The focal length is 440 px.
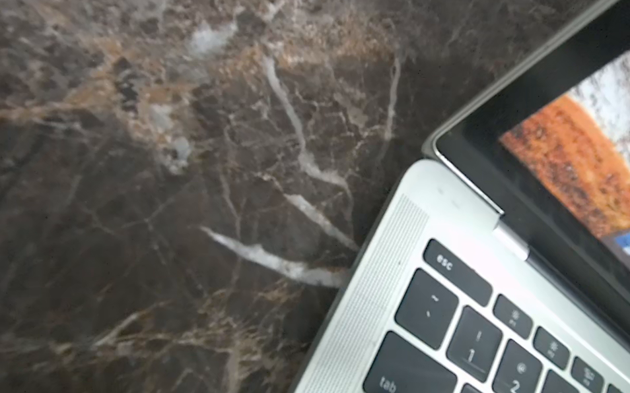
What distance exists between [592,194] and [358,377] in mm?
76

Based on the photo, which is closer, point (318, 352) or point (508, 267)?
point (318, 352)

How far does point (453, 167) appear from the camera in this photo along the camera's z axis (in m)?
0.126

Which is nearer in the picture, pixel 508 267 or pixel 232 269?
pixel 232 269

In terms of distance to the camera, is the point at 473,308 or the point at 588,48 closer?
the point at 588,48

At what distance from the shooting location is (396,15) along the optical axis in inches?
5.56

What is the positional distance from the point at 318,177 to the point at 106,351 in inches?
2.44

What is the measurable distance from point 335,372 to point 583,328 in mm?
91

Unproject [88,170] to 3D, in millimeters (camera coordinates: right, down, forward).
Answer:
(-47, -4, 103)

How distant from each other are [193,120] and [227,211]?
0.022 metres

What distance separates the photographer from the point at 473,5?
15.4 cm

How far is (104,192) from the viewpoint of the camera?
103 mm

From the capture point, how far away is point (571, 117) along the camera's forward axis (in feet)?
0.327

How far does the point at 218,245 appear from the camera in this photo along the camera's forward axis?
109 millimetres

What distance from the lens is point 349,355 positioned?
0.107 meters

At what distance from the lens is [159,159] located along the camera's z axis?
0.109 meters

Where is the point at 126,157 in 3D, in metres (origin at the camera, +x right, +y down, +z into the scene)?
(-0.040, -0.007, 0.106)

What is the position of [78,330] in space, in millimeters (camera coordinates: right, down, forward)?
(-48, 26, 96)

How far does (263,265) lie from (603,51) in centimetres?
8.8

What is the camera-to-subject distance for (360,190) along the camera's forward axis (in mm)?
125

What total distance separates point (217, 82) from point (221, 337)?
2.28 inches
